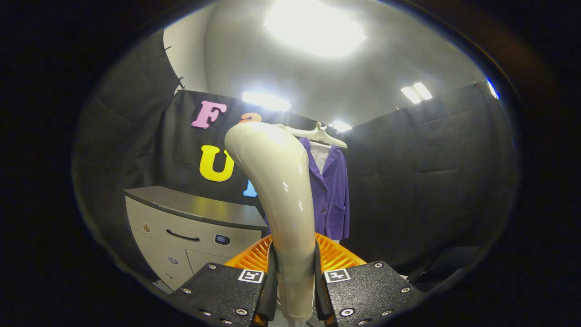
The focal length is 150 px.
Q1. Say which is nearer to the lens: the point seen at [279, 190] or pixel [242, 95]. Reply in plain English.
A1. Going with the point seen at [279, 190].

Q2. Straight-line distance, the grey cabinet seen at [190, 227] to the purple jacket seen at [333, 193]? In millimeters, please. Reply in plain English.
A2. Close to 633 mm.

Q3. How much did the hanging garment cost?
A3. The photo can't tell.

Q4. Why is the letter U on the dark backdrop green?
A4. The letter U is actually yellow, not green.

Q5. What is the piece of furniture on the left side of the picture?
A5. It is a cabinet with a dark top and a handle on its front.

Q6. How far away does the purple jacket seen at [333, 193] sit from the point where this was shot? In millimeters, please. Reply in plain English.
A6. It's 711 mm away.

